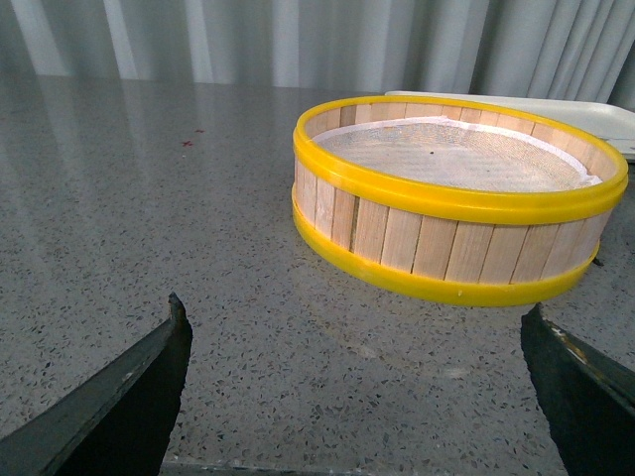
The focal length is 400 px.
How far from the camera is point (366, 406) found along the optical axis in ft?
0.533

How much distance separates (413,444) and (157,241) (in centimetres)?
19.8

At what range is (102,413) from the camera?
0.065 meters

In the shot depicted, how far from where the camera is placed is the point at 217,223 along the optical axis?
28.6 cm

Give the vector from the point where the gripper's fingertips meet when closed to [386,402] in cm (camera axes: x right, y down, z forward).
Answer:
(2.0, 4.5, 6.3)

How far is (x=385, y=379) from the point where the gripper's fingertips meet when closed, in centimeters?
8.5

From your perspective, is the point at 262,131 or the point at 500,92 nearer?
the point at 262,131

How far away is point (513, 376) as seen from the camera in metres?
0.179

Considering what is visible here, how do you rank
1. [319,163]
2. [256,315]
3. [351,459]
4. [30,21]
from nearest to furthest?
[351,459] < [256,315] < [319,163] < [30,21]

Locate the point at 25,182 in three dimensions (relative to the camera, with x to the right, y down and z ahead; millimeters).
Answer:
(-247, -52, 332)

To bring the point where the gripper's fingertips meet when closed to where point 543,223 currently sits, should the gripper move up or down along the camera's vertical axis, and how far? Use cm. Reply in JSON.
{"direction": "up", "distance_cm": 3.1}

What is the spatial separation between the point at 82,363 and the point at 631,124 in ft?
2.526

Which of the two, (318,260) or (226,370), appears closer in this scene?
(226,370)

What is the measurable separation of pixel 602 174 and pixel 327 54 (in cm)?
57.8

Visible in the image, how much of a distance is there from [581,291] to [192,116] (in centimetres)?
49.0

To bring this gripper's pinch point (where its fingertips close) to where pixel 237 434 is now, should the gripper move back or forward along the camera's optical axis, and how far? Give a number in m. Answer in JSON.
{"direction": "forward", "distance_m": 0.048}

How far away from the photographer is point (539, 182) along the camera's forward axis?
0.302 metres

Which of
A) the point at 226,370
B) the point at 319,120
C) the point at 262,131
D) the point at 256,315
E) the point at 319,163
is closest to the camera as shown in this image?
the point at 226,370

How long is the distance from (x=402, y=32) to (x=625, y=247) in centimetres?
54.8

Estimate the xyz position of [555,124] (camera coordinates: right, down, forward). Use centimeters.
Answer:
(19.1, -9.6, 31.6)

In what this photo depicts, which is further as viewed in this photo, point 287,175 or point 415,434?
point 287,175

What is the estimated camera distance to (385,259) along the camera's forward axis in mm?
219

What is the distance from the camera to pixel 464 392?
170mm

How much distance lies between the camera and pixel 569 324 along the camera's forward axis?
0.210 meters

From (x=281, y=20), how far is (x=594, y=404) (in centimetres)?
74.0

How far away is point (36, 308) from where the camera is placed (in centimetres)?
20.2

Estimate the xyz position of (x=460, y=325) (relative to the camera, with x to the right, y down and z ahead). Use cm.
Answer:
(7.5, 4.3, 20.7)
